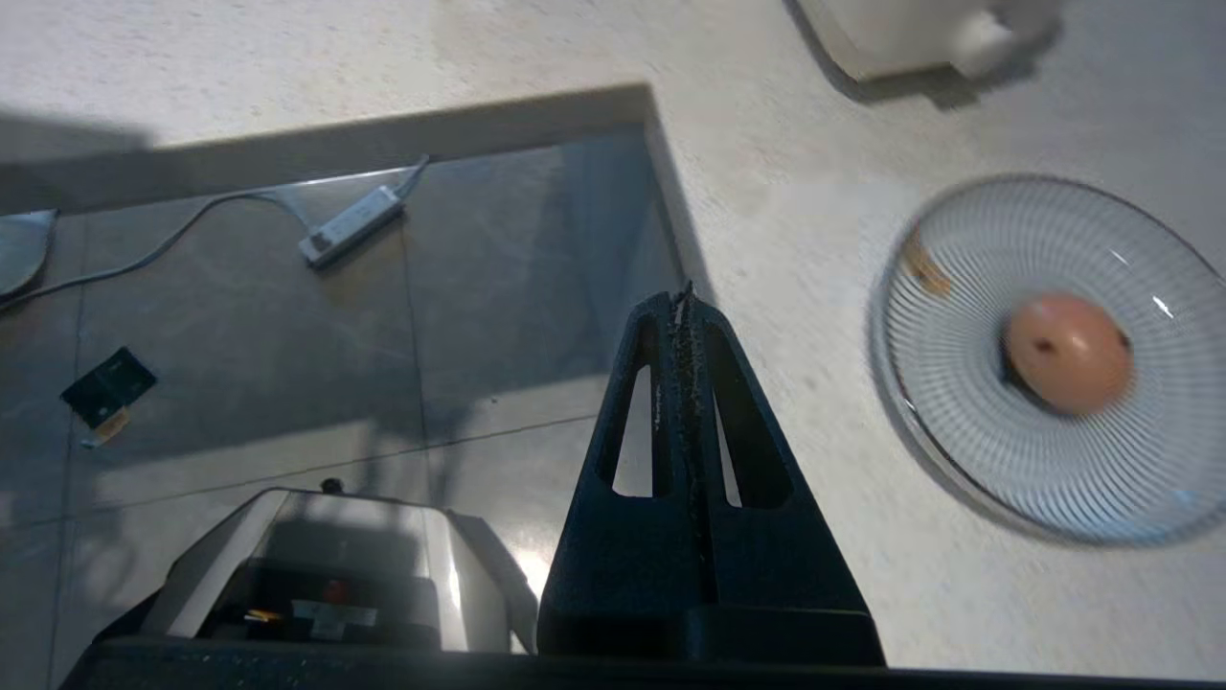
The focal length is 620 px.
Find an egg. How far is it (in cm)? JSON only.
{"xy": [1066, 352], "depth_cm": 27.4}
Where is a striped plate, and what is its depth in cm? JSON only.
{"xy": [968, 402], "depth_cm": 29.9}
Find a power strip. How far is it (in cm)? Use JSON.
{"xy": [350, 222], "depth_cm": 125.6}
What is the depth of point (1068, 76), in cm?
39.0
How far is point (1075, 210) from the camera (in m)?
0.326
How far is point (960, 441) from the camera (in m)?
0.293
